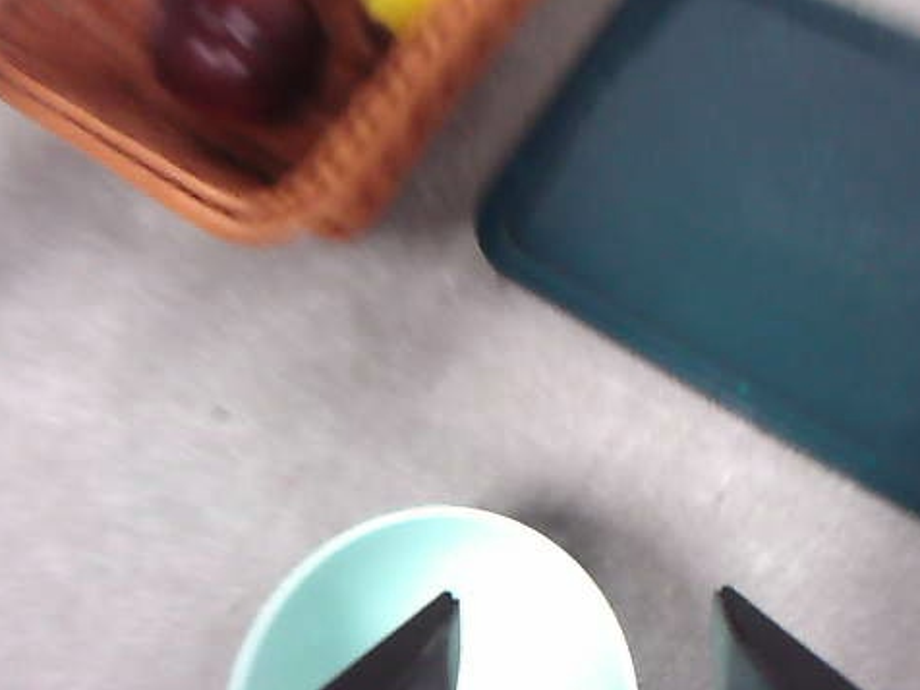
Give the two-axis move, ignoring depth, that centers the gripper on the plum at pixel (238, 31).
left by 12.7 centimeters, up by 8.6 centimeters
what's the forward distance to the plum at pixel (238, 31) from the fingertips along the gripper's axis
24.9 centimeters
